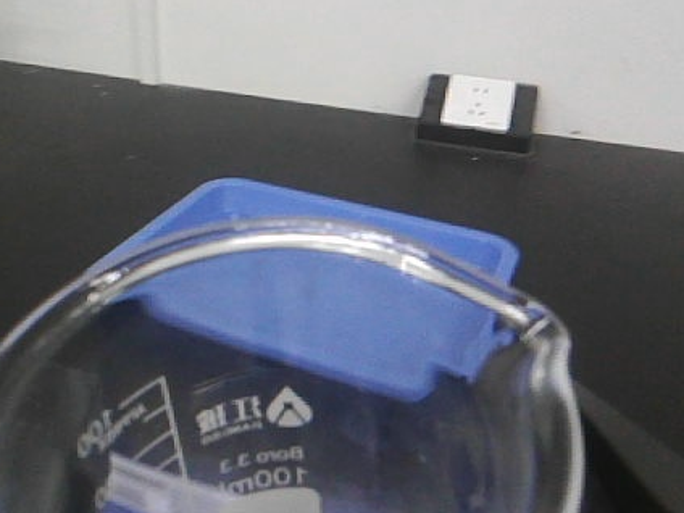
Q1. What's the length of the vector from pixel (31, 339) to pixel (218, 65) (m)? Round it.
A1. It's about 1.17 meters.

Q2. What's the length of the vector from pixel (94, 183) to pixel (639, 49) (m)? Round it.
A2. It's about 0.72 meters.

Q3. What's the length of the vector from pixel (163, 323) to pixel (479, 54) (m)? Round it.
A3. It's about 1.08 meters.

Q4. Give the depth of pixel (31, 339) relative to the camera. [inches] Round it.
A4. It's about 4 inches away.

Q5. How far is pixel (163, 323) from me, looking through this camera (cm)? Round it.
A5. It's about 11 centimeters away.

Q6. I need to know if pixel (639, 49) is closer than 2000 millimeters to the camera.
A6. Yes

